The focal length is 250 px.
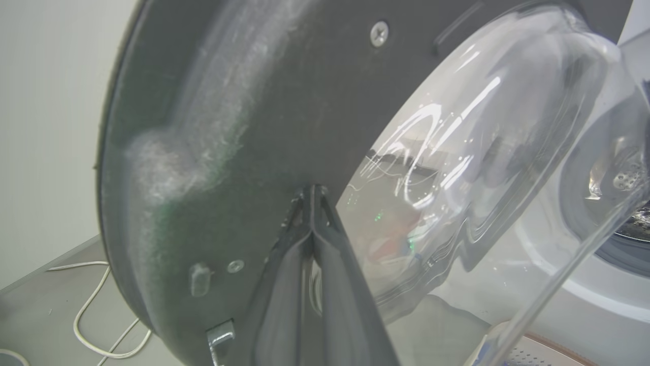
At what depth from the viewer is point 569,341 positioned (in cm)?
43.9

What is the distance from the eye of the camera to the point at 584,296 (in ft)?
1.358

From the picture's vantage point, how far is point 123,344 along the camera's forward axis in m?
0.500

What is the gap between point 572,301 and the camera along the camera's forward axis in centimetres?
42.8

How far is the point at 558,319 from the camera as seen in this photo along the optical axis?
17.60 inches

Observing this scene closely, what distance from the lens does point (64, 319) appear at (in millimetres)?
514

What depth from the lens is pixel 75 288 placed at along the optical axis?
57.1cm

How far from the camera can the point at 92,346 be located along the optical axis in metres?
0.478
